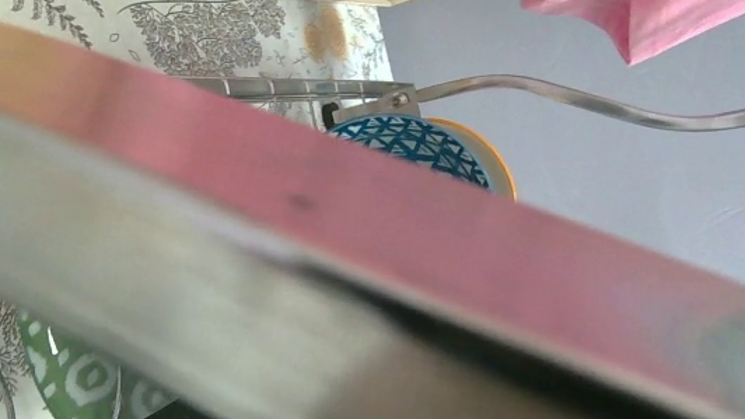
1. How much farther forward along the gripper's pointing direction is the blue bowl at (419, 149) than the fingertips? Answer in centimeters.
13.8 cm
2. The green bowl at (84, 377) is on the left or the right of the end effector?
left
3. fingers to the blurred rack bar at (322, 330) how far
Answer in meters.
0.081 m
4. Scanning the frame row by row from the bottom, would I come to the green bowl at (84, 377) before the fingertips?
yes
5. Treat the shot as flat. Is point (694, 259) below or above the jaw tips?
above
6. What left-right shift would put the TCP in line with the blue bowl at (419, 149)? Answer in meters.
right by 0.038 m
